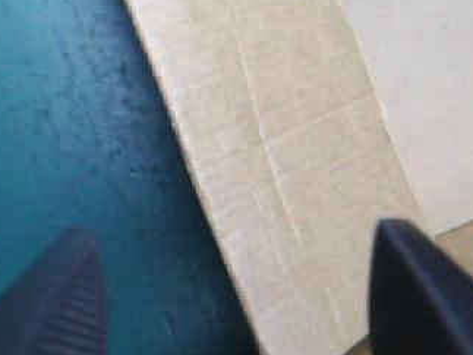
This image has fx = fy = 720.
To be level with the box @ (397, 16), the gripper must still advance 0.225 m.
The side-to-side move that centers the gripper on the box is 0.078 m right.
